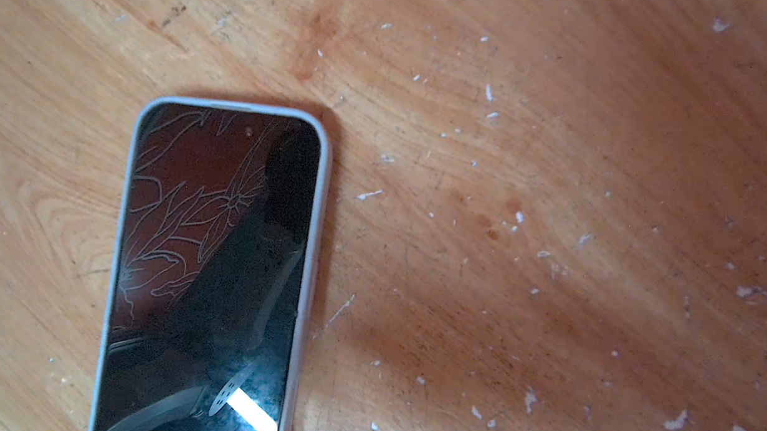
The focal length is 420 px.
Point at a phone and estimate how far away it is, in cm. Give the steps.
Location: (228, 164)
Edge pixels: (106, 316), (301, 346)
Size in the image = sqrt((301 - 106)**2 + (346 - 316)**2) = 197 px
Real size ~ 7.3 cm
Depth = focal length * real size / size in the image = 420 * 7.3 / 197 = 15.6 cm
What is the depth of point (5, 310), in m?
0.171
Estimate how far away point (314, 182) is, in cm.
14.3
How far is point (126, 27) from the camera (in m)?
0.168
